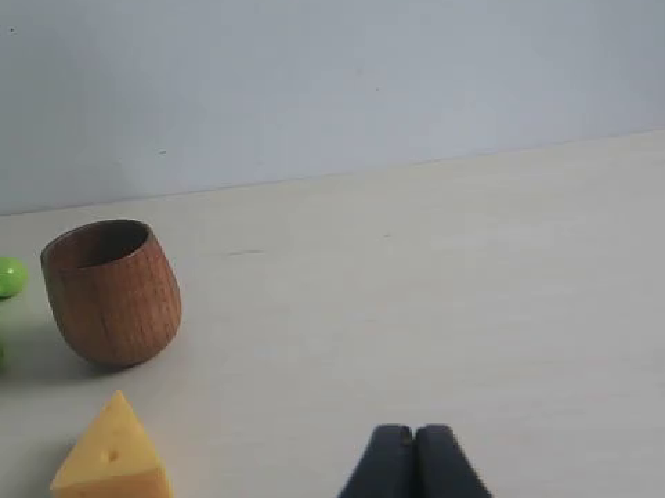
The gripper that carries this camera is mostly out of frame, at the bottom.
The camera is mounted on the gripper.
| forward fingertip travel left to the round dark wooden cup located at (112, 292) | 261 millimeters |
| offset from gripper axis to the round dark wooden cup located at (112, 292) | left: 164 millimeters, down: 65 millimeters |
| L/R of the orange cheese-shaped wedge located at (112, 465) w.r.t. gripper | left |
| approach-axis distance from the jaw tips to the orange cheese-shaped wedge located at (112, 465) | 161 millimeters |
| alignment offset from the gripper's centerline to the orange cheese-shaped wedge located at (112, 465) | left: 131 millimeters, down: 109 millimeters |
